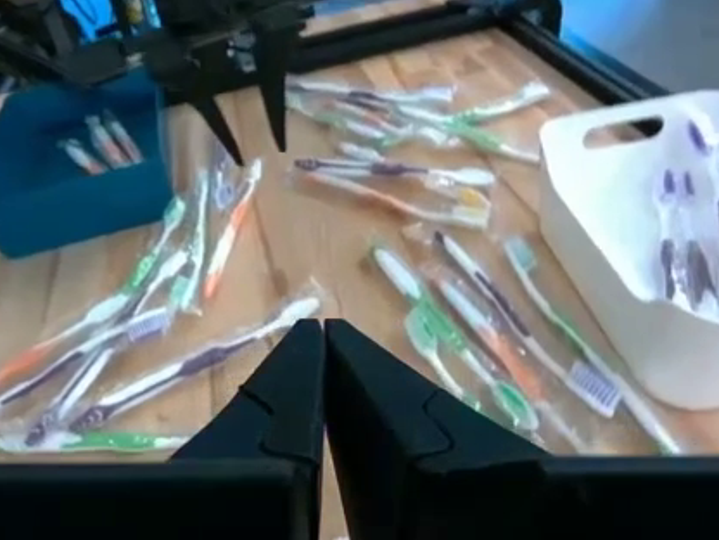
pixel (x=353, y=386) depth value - 3 in.
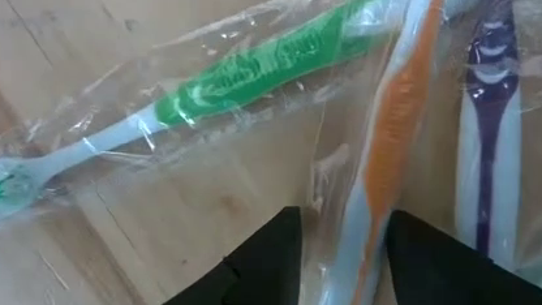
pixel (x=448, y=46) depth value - 4 in.
